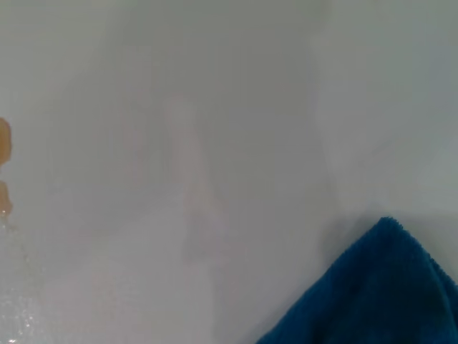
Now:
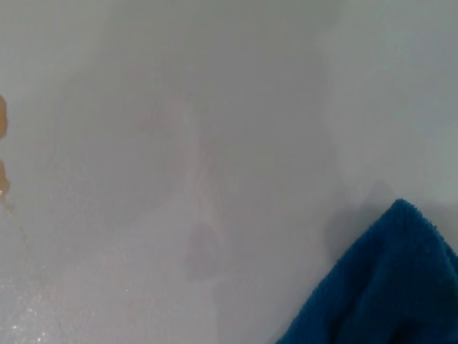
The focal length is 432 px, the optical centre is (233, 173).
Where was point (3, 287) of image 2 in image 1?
[3, 302]
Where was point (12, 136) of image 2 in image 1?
[15, 159]
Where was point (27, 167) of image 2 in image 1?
[29, 189]
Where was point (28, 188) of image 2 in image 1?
[30, 209]
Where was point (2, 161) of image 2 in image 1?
[5, 183]
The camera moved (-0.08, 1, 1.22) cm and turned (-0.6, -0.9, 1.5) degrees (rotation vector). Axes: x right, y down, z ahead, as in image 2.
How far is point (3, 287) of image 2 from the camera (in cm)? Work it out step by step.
Match in image 1: (3, 302)
Lens distortion: small
With the camera's turn undone = (3, 302) rotated by (0.6, 0.9, -1.5) degrees = (16, 302)
Disparity in y = 302 - 287 = 15 px
Pixels from centre = 302 - 173 = 129 px
Depth = (focal length · move down - pixels from centre · move ahead) / disparity = (432 · 1 - 129 · 1.22) / 15 = (432 - 157.38) / 15 = 274.62 / 15 = 18.3 cm
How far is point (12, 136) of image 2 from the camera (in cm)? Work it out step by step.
Match in image 1: (15, 159)
Lens distortion: small
With the camera's turn undone = (15, 159) rotated by (0.6, 0.9, -1.5) degrees = (23, 160)
Disparity in y = 160 - 136 = 24 px
Pixels from centre = 160 - 173 = -13 px
Depth = (focal length · move down - pixels from centre · move ahead) / disparity = (432 · 1 - (-13) · 1.22) / 24 = (432 - (-15.86)) / 24 = 447.86 / 24 = 18.7 cm
